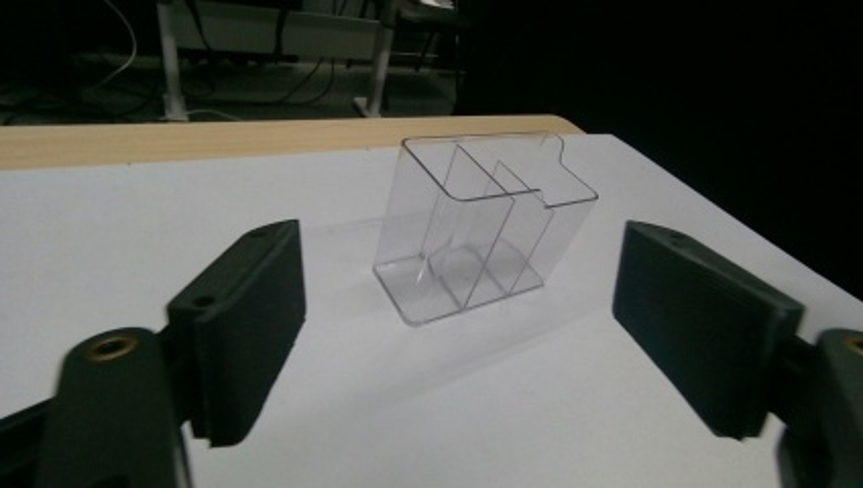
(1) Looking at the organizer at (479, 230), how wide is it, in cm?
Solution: 13.6 centimeters
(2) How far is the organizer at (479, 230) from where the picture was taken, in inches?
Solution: 9.8 inches
